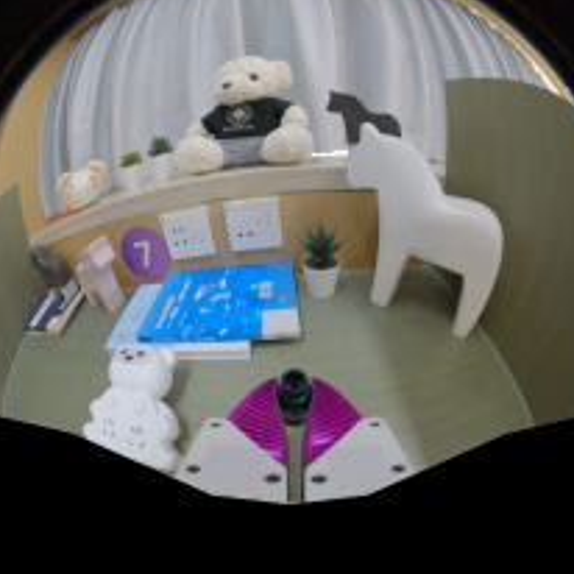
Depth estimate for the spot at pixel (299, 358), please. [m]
~0.301 m.
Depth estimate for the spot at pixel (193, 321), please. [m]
~0.326 m.
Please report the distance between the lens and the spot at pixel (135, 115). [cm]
~55.5 cm.
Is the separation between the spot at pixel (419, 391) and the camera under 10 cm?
No.
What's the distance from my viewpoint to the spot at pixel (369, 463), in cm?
~6.6 cm.
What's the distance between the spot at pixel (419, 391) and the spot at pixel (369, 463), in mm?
~220 mm.
